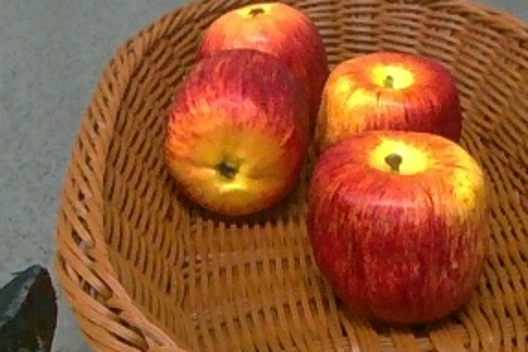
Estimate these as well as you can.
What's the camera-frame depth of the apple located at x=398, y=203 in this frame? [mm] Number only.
256
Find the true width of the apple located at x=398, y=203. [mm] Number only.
64
